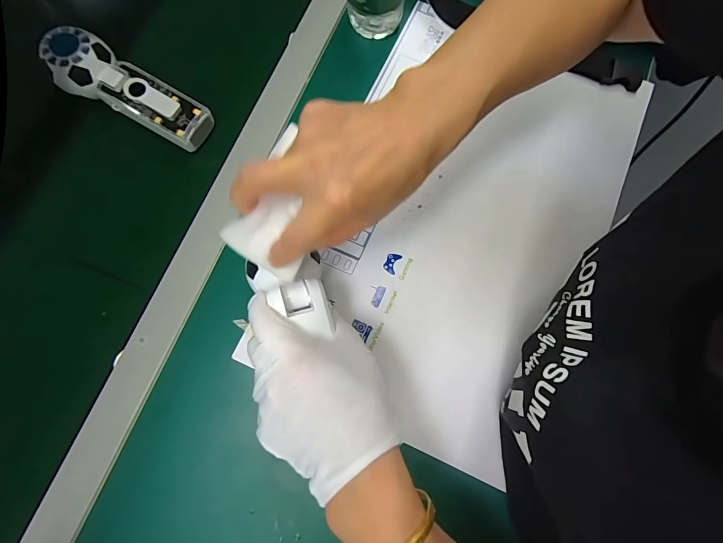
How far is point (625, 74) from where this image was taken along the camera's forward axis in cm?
37.7

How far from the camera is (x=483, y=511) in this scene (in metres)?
0.29

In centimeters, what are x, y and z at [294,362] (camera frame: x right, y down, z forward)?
(-4.1, 5.6, 22.0)

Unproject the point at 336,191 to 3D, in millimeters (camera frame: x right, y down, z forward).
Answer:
(-14, -46, 202)

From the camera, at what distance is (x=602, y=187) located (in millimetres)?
376

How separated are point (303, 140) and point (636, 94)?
0.39 metres

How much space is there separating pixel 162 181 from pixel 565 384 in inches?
20.96

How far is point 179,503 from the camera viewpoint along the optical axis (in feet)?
1.32

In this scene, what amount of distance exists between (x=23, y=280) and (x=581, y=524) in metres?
0.68

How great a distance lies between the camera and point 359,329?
33.1 cm

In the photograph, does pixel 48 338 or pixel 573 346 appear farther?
pixel 48 338

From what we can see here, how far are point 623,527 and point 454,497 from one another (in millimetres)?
171

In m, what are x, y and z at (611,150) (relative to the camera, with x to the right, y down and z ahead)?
(0.267, -0.129, 0.380)

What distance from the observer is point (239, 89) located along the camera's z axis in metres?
0.51

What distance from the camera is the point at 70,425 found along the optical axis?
44.3 cm

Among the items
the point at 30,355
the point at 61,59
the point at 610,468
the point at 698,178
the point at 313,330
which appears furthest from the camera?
the point at 30,355

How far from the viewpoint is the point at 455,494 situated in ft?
0.97

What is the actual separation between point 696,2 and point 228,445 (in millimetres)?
625

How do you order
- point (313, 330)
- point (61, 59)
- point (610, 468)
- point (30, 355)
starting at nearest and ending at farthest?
point (610, 468), point (313, 330), point (61, 59), point (30, 355)

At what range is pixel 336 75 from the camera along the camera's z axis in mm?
396

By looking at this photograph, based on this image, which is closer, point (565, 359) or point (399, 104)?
point (565, 359)

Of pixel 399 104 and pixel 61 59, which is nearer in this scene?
pixel 399 104

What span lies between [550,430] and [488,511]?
0.525ft
